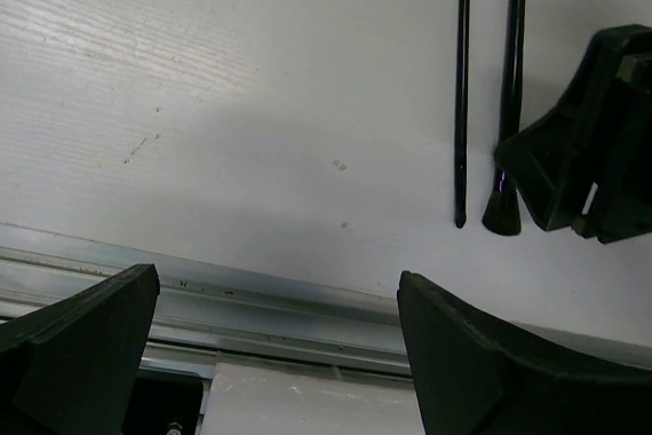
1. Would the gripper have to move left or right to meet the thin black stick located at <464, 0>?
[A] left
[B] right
B
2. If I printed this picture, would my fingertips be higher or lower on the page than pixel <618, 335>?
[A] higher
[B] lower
A
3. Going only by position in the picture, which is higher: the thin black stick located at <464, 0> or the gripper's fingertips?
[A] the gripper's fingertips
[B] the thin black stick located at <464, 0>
B
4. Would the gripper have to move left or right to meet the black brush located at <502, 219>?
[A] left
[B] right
B
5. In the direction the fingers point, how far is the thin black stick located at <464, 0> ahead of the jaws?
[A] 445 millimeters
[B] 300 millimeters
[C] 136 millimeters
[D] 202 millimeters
D
